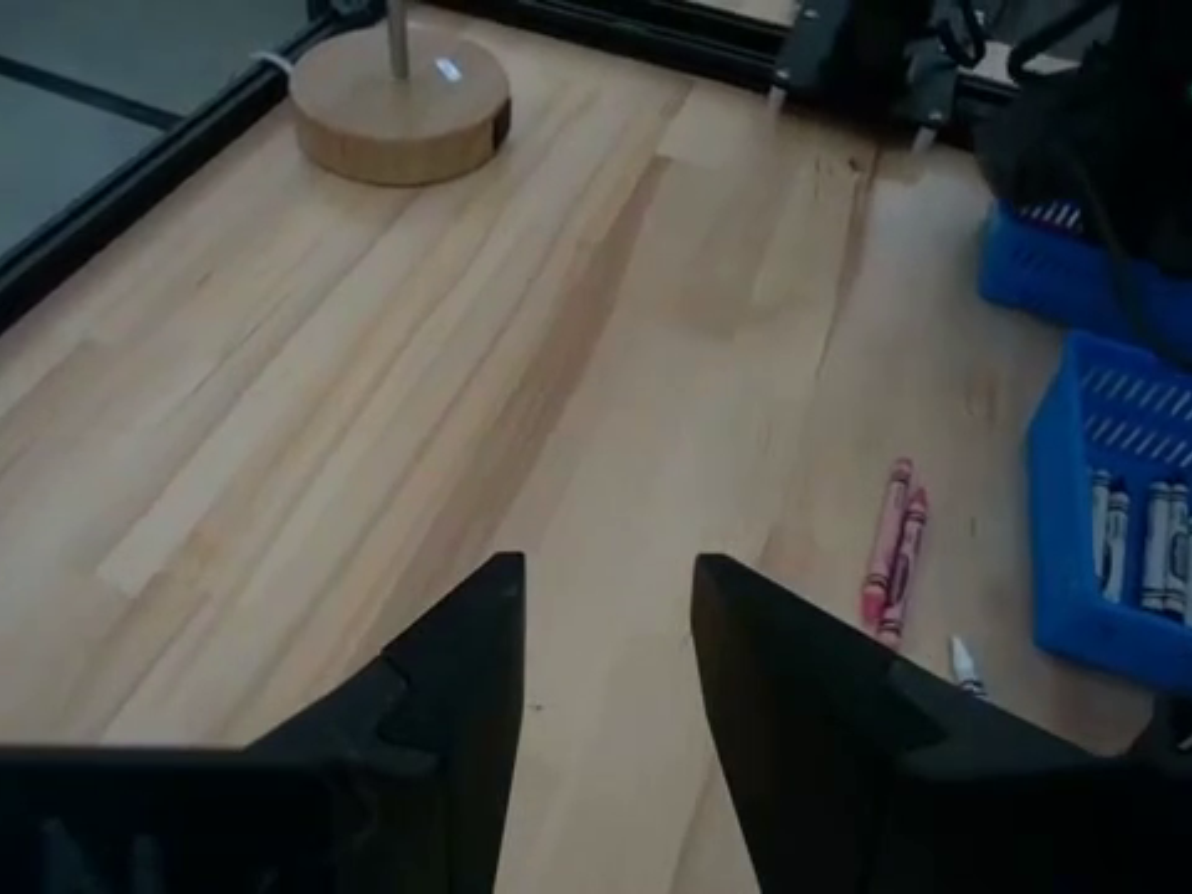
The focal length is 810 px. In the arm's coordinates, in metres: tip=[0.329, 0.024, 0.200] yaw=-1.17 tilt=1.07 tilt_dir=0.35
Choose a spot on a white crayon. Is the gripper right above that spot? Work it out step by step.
White crayon: at (1118, 510)
Spot straight below the gripper: below the picture
Error right in the picture: about 0.278 m
Error up in the picture: about 0.169 m
Picture right, in the arm's axes = (cos(yaw), sin(yaw)) = (cos(-1.17), sin(-1.17)) = (0.390, -0.921)
Picture up, in the arm's axes = (-sin(yaw), cos(yaw)) = (0.921, 0.390)
Move = error right * picture right + error up * picture up = 0.278 * (0.390, -0.921) + 0.169 * (0.921, 0.390) = (0.264, -0.190) m
Goal = tip + move = (0.329, 0.024) + (0.264, -0.190) = (0.593, -0.166) m
Length of the move = sqrt(0.264^2 + (-0.190)^2) = 0.325 m
Lined up (within 0.02 m)? 0.325 >= 0.02, so no
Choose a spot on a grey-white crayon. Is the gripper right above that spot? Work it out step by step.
Grey-white crayon: at (1158, 545)
Spot straight below the gripper: below the picture
Error right in the picture: about 0.286 m
Error up in the picture: about 0.149 m
Picture right, in the arm's axes = (cos(yaw), sin(yaw)) = (cos(-1.17), sin(-1.17)) = (0.390, -0.921)
Picture up, in the arm's axes = (-sin(yaw), cos(yaw)) = (0.921, 0.390)
Move = error right * picture right + error up * picture up = 0.286 * (0.390, -0.921) + 0.149 * (0.921, 0.390) = (0.249, -0.205) m
Goal = tip + move = (0.329, 0.024) + (0.249, -0.205) = (0.578, -0.181) m
Length of the move = sqrt(0.249^2 + (-0.205)^2) = 0.323 m
Lined up (within 0.02 m)? 0.323 >= 0.02, so no
